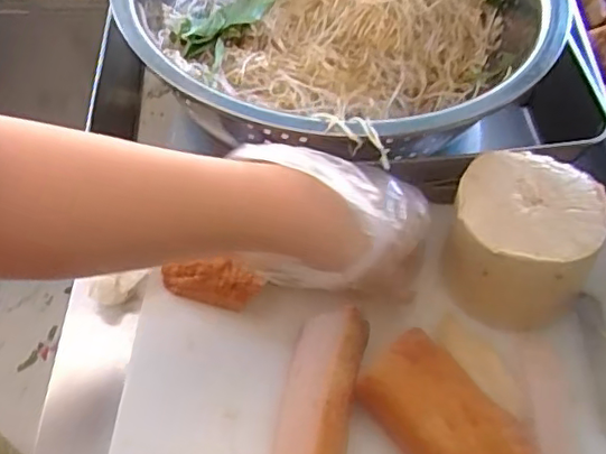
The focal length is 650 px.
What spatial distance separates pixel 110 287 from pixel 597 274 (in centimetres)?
36.6

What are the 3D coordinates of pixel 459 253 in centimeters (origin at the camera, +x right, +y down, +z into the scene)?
(10.5, 1.7, 46.0)

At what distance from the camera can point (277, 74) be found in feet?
1.82

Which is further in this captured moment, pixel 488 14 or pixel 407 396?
pixel 488 14

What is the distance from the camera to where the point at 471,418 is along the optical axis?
0.41m

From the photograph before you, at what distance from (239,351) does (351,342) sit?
8.6 cm

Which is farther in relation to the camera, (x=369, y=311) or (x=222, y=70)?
(x=222, y=70)

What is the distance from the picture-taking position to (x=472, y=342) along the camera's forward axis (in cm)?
47.1

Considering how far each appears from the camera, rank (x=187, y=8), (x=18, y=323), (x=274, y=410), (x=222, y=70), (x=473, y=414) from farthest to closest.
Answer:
1. (x=18, y=323)
2. (x=187, y=8)
3. (x=222, y=70)
4. (x=274, y=410)
5. (x=473, y=414)

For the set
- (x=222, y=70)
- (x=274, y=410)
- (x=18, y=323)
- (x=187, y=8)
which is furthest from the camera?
(x=18, y=323)

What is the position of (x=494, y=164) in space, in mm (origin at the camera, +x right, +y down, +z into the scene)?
(130, -44, 462)

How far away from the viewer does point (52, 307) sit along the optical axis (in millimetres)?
1355

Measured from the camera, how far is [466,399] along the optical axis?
411 mm

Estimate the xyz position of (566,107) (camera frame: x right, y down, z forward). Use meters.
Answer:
(0.238, -0.111, 0.614)

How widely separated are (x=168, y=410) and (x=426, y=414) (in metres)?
0.17

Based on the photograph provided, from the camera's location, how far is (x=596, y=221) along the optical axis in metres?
0.43

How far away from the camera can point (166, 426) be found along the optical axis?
44.7cm

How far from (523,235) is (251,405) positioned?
21.1cm

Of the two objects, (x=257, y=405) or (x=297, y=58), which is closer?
(x=257, y=405)

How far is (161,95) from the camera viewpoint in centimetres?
64.0

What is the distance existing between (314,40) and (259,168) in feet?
0.84

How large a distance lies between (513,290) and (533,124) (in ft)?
0.79

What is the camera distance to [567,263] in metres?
0.42
